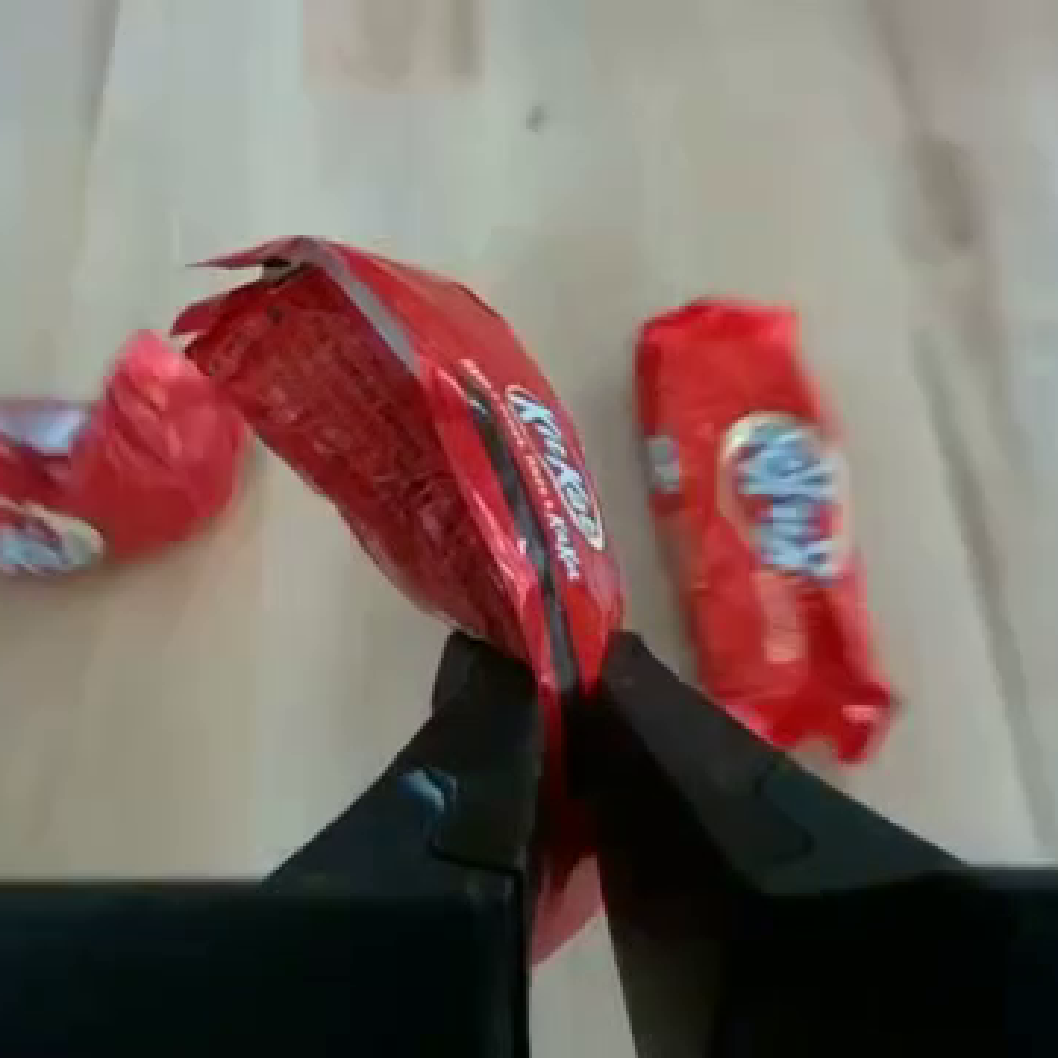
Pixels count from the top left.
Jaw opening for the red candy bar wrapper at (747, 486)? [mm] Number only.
31
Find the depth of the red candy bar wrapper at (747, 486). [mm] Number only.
166
